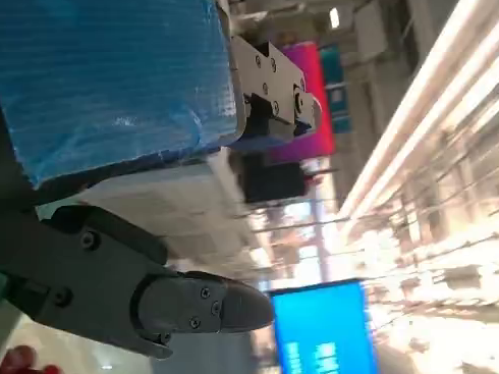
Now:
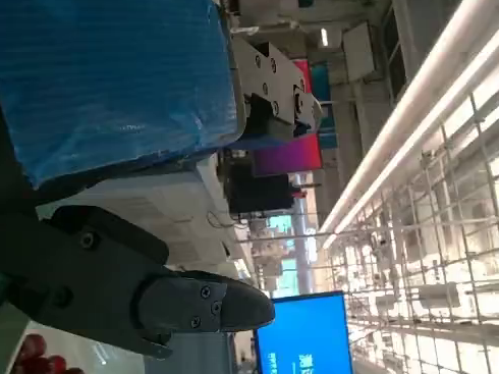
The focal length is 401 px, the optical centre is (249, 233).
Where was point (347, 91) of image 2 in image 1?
[360, 72]
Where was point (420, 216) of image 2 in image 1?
[441, 197]
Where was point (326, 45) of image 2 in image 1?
[336, 26]
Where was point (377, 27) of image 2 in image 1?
[388, 3]
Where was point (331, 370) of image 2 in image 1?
[352, 359]
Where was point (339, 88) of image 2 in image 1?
[352, 69]
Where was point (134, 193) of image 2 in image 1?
[148, 189]
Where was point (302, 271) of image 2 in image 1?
[323, 258]
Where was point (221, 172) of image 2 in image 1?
[234, 163]
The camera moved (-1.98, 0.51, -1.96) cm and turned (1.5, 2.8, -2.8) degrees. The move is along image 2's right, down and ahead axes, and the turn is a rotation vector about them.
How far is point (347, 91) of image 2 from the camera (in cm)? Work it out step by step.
Match in image 1: (360, 72)
Lens distortion: small
Corrected for the turn = (360, 72) rotated by (-1.5, -2.8, 2.8) degrees = (345, 91)
Disparity in x = 345 - 347 = -2 px, too small to triangulate
Depth ≈ 517.1 cm
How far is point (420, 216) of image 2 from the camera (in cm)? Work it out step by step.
Match in image 1: (441, 197)
Lens distortion: small
Corrected for the turn = (441, 197) rotated by (-1.5, -2.8, 2.8) degrees = (418, 217)
Disparity in x = 418 - 420 = -2 px, too small to triangulate
Depth ≈ 472.1 cm
